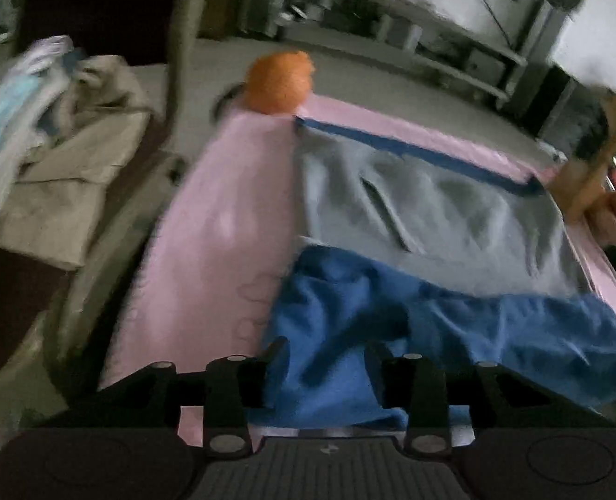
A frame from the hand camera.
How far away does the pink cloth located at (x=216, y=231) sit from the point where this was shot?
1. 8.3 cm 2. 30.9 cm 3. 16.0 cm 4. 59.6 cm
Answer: 2. 30.9 cm
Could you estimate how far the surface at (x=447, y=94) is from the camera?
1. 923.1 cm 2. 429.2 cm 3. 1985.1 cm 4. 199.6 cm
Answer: 4. 199.6 cm
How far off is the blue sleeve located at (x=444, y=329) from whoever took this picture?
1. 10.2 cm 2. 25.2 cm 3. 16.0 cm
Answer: 2. 25.2 cm
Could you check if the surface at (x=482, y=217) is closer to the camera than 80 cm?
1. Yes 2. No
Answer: 1. Yes
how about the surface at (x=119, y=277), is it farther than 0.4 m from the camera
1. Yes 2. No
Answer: 2. No
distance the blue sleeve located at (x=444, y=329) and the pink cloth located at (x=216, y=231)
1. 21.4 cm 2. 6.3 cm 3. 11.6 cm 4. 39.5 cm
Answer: 1. 21.4 cm
